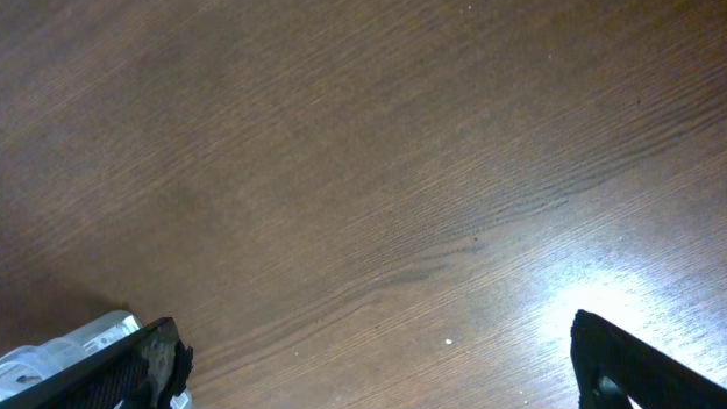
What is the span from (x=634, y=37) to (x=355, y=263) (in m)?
0.276

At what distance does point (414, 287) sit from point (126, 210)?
0.836 feet

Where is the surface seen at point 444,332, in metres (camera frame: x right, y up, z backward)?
(0.069, -0.109, -0.320)

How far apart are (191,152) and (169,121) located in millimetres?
31

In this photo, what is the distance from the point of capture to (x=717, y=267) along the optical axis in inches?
11.83

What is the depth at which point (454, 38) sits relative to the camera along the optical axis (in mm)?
289

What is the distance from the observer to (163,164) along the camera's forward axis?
314 mm

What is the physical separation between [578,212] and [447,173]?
10.9 centimetres

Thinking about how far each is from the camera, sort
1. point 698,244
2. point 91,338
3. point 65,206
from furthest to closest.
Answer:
point 65,206
point 698,244
point 91,338

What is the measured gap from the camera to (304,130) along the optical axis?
304mm

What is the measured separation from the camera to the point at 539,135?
29.4 centimetres

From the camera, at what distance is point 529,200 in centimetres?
30.1

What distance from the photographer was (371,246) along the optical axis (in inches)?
12.34

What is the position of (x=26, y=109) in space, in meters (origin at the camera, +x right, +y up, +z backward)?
(-0.287, 0.081, -0.314)

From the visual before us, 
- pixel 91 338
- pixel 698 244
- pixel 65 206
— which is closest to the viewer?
pixel 91 338

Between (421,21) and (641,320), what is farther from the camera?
(641,320)

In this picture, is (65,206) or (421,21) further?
(65,206)

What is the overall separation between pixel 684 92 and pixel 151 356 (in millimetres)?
373

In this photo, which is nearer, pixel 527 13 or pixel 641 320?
pixel 527 13

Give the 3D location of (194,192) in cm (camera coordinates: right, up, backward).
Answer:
(-14.2, 1.0, -31.5)

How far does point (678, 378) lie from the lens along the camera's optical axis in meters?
0.064

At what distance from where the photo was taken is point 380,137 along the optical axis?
0.989 feet

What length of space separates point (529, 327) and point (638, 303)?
8.8cm
